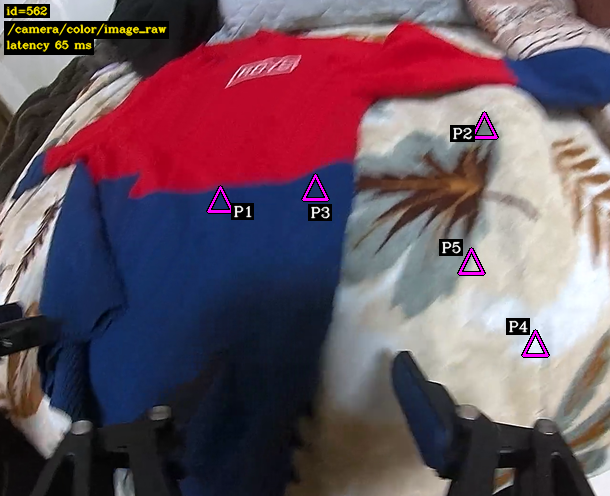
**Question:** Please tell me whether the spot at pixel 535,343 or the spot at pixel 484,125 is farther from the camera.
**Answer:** The spot at pixel 484,125.

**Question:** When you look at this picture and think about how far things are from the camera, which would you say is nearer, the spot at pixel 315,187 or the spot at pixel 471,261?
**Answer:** The spot at pixel 471,261.

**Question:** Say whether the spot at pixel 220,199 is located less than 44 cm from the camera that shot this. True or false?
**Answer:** True.

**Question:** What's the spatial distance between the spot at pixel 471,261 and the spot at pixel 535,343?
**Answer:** 5.4 cm.

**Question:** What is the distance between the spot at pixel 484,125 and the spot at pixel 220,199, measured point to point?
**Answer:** 19.7 cm.

